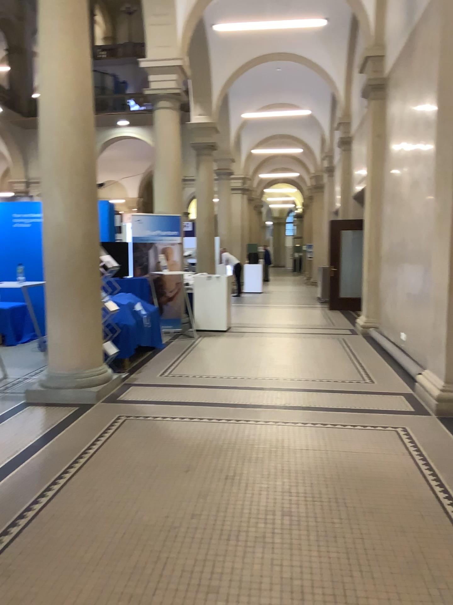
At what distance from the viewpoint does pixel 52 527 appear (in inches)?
102

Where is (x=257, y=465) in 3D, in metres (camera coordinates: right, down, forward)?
(0.21, 1.12, 3.31)

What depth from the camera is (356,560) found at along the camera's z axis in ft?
7.59

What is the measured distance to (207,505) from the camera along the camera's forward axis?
9.18 feet

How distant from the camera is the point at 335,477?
313 cm

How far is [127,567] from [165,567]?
17 centimetres

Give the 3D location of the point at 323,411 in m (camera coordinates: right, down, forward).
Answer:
(0.86, 1.01, 4.41)

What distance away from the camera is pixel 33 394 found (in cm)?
477

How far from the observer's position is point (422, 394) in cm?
474

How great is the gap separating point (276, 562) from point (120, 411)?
2.43m

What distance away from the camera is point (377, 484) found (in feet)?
9.94

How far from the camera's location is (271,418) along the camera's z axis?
4242 mm

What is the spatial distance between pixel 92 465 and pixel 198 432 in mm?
899

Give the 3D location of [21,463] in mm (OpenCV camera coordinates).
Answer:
(-1373, 1123, 3367)

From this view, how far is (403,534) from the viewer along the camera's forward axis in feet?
8.22
